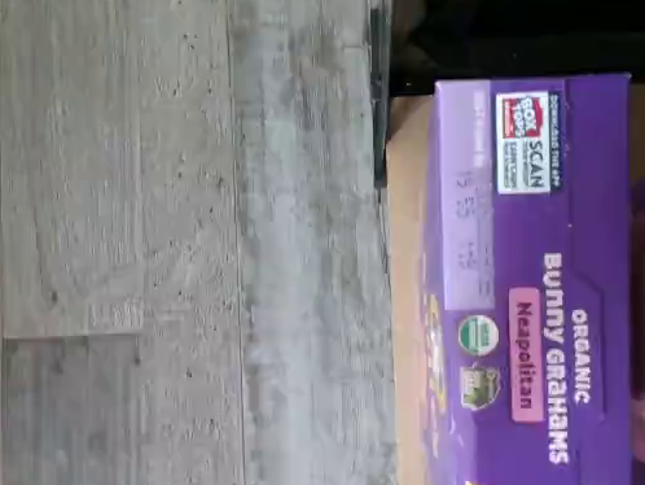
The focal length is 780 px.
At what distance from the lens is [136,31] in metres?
0.478

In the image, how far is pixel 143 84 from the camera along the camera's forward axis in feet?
1.558

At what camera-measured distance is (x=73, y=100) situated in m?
0.476

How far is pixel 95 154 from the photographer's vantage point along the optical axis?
0.472 m

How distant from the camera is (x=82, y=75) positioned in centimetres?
47.7

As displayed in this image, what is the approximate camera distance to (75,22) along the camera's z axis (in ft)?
1.577
